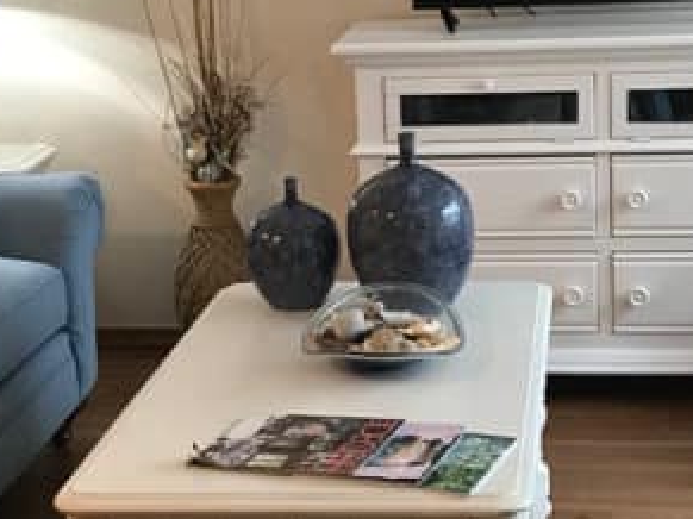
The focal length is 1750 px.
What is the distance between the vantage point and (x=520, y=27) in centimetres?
416

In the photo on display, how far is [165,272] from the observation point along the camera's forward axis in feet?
15.5

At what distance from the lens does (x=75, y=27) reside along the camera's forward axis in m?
4.58

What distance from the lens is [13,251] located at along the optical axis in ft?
12.1

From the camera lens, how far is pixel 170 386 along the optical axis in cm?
275

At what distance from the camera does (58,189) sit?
12.3 feet

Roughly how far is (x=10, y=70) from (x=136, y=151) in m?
0.40

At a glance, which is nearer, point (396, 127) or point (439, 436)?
point (439, 436)

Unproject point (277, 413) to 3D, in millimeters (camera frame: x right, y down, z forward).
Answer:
(-103, 228, 2610)

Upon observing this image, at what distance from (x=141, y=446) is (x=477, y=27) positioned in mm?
1982

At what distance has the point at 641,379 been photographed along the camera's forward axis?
421 centimetres

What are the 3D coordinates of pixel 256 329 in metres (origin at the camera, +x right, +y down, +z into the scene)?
(-0.16, 0.12, 3.03)

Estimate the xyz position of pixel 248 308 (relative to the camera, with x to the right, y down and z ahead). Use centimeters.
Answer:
(-18, 9, 316)

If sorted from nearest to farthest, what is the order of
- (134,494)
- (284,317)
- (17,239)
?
1. (134,494)
2. (284,317)
3. (17,239)

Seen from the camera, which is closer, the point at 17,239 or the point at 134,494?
the point at 134,494

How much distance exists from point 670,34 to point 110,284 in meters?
1.70

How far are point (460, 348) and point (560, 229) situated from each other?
124cm

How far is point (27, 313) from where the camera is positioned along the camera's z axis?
11.2ft

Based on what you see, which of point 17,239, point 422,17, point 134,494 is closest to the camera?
point 134,494

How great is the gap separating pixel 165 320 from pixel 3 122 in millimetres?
684

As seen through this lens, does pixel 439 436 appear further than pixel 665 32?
No

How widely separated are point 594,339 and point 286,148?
102 centimetres

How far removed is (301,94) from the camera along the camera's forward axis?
4541 mm
